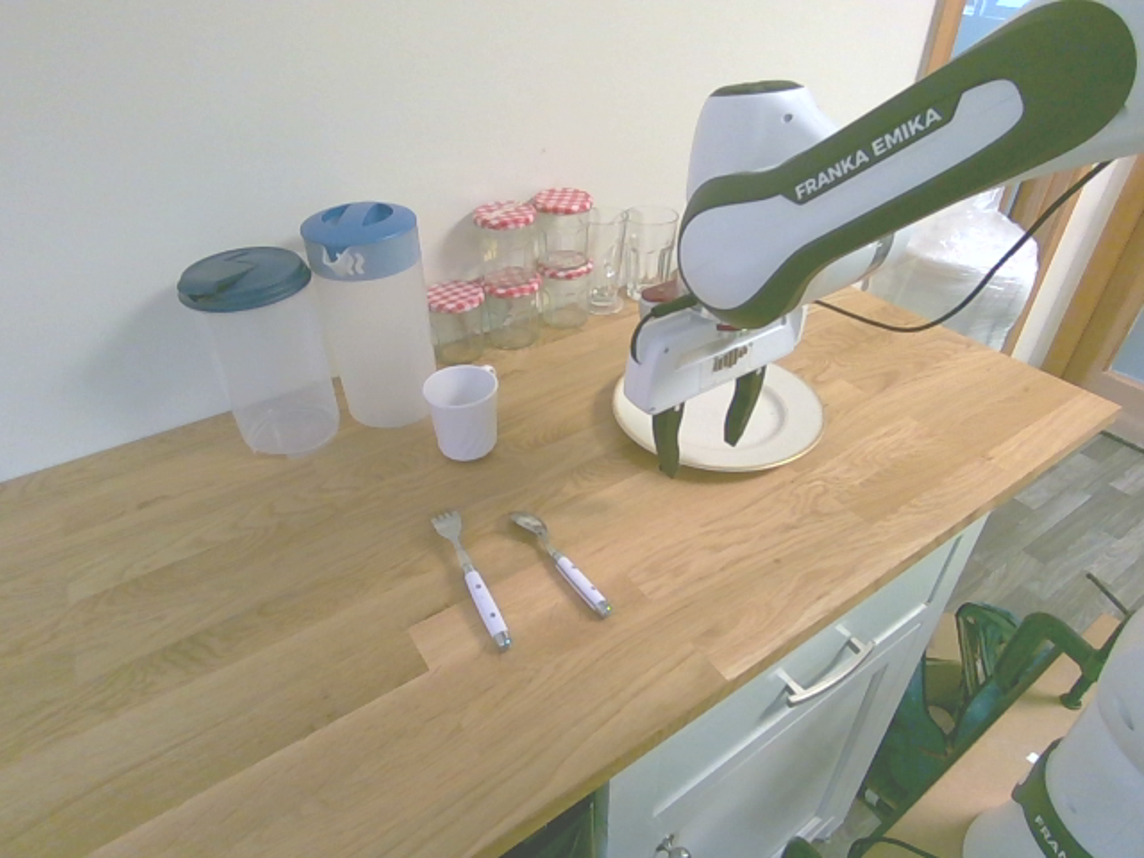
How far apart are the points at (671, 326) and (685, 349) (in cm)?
2.7
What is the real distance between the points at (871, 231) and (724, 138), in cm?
17.6
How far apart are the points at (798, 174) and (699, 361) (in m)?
0.239
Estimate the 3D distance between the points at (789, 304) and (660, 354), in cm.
15.9
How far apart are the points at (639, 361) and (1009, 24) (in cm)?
33.1
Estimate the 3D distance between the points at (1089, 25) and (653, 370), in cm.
34.9
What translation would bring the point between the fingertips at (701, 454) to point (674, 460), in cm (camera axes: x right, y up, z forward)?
-3.4, -0.4, -4.2
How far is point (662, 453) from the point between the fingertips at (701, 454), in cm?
5.6
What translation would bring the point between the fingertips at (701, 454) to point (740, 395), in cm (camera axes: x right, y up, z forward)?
3.5, 6.0, -2.1
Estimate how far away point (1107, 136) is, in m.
0.311
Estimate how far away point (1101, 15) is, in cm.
29.0
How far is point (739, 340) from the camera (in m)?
0.635
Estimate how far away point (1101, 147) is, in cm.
31.8
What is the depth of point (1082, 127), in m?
0.304
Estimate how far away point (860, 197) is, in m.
0.372
